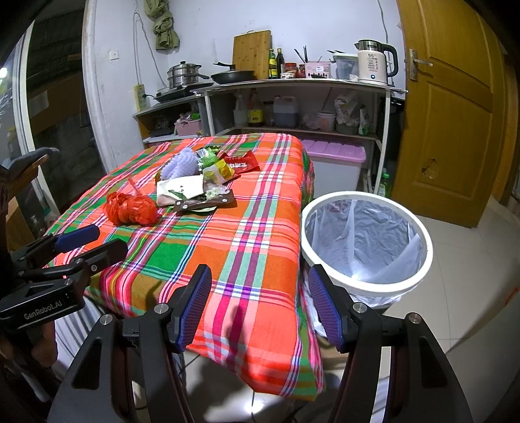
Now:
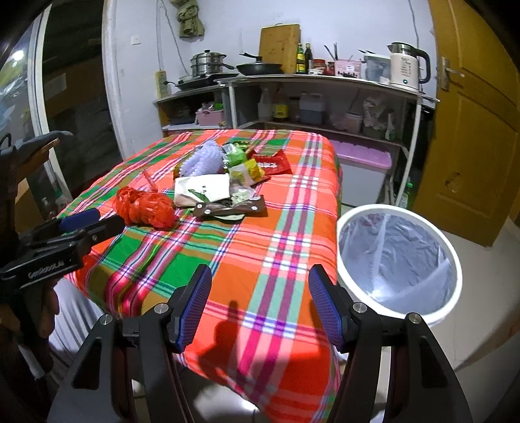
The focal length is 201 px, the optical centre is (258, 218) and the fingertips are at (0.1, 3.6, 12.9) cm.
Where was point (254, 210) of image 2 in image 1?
[224, 202]
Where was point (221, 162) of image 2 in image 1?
[196, 165]
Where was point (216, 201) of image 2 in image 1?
[192, 198]
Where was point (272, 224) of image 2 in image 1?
[240, 212]
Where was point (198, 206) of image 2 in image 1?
[177, 203]
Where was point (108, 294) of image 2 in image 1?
[102, 284]
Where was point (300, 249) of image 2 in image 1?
[264, 229]
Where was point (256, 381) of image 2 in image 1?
[228, 341]
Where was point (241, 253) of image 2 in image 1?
[213, 237]
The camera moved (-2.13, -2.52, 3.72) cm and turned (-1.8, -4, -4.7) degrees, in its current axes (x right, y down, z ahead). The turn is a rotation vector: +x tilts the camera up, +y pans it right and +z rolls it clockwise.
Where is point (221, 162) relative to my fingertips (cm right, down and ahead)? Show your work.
In image 1: (196, 165)
Lens distortion: small
Without the rotation = (196, 165) rotated by (1.8, 4, 4.7) degrees = (215, 155)
Shift in y = 155 - 162 = -7 px, too small to triangulate
Depth ≈ 31.8 cm
Right of the camera ≈ -6.1 cm
Down from the camera ≈ -9.3 cm
From the fingertips = (right, down, depth) - fingertips = (-6.1, -9.3, 31.8) - (0.1, 3.6, 12.9) = (-6.2, -12.9, 18.9) cm
Between the fingers? no
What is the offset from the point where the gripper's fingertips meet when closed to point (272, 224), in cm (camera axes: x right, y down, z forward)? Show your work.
In image 1: (240, 212)
Lens distortion: small
Without the rotation = (240, 212) rotated by (1.8, 4, 4.7) degrees = (255, 205)
Shift in y = 205 - 224 = -19 px
Pixels from centre = 205 - 218 = -13 px
Depth = (focal length * move down - pixels from centre * move ahead) / shift = (201 * (-2.52) - (-13) * 3.72) / (-19) = (-506.52 - (-48.36)) / (-19) = -458.16 / (-19) = 24.1 cm
Right of the camera = (x - centre x) * depth / focal length = (272 - 258) * 24.1 / 201 = 1.7 cm
Down from the camera = (y - centre y) * depth / focal length = (224 - 218) * 24.1 / 201 = 0.7 cm
From the fingertips = (right, down, depth) - fingertips = (1.7, 0.7, 24.1) - (0.1, 3.6, 12.9) = (1.6, -2.9, 11.2) cm
Between the fingers? no
